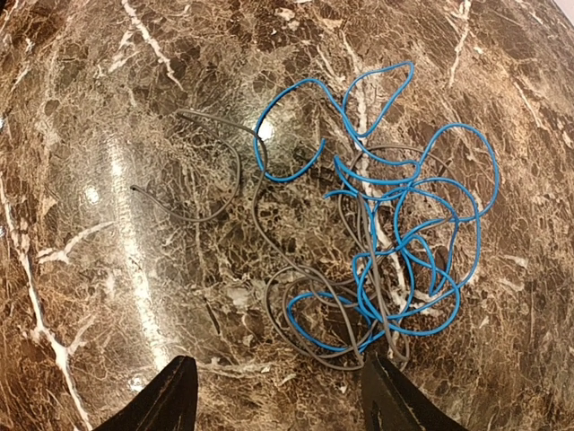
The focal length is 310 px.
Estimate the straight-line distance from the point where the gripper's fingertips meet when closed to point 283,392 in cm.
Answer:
7.1

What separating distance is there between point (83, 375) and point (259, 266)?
0.14 m

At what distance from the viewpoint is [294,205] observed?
6.67 inches

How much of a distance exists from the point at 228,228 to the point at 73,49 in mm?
220

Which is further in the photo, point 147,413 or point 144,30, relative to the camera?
point 144,30

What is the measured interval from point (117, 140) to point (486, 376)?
11.21 inches

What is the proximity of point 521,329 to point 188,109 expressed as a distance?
0.861 feet

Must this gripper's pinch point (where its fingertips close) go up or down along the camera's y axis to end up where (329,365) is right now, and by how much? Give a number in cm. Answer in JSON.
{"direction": "down", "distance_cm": 2.7}

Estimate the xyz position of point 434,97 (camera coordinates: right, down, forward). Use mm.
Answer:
(107, -81, 182)

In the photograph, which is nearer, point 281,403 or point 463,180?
point 281,403

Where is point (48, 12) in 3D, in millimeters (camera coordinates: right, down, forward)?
(-253, -224, 220)

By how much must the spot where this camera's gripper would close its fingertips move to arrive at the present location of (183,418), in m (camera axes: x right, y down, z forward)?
(-0.030, 0.011, -0.015)

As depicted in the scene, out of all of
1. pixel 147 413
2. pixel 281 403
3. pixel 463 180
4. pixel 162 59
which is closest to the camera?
pixel 147 413

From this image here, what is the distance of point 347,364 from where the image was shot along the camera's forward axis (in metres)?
0.15

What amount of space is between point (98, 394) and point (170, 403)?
0.429 feet

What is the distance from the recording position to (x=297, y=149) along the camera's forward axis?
0.18 m

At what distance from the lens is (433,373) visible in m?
0.15

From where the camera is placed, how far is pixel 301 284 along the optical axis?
161 mm

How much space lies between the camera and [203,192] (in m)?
0.17

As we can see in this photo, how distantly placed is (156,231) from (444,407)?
203 mm

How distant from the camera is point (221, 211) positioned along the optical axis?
0.554 feet

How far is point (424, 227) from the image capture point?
0.17 metres

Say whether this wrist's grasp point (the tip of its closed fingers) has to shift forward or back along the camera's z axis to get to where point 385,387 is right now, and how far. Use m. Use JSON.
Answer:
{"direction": "back", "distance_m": 0.020}

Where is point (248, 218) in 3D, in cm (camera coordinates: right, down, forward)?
(-1.6, 0.1, 16.9)

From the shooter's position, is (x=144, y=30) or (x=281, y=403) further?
(x=144, y=30)

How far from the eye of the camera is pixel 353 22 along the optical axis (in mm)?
196

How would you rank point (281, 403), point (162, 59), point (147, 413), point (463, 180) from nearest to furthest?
point (147, 413) → point (281, 403) → point (463, 180) → point (162, 59)
